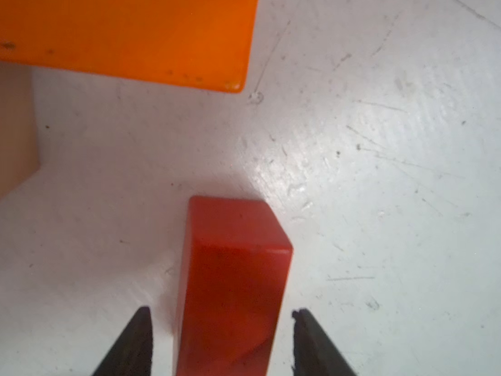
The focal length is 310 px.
Prompt: What's the distance to the red block seen at (230,257) from the camera position?
Response: Approximately 0.083 m.

Prompt: Quick one: in the hand's frame, is the red block seen at (230,257) up or down from the tool line, and how far?
Response: Moving 0.027 m up aligns it.

